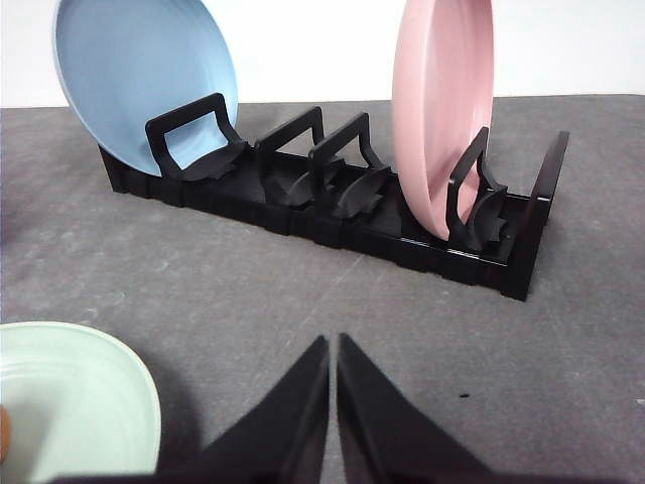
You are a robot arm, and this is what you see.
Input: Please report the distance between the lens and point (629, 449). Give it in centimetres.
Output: 22.0 centimetres
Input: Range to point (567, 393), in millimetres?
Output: 248 millimetres
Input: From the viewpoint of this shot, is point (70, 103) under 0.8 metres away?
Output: Yes
